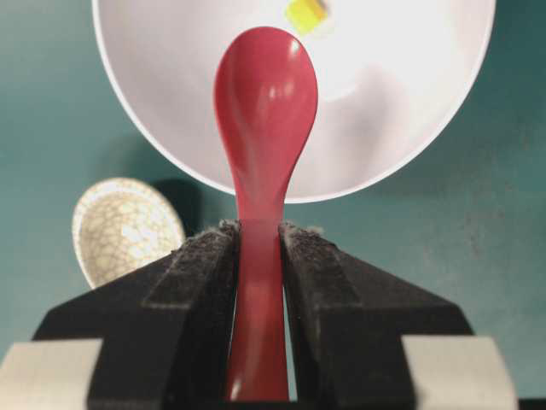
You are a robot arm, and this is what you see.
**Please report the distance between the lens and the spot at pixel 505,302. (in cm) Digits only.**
29.9

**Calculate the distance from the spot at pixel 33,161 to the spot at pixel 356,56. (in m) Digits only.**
0.189

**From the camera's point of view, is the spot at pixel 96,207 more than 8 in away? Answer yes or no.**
yes

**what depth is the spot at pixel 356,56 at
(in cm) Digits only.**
25.1

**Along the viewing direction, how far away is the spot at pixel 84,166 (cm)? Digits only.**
31.1

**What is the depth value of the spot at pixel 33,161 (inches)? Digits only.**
12.4

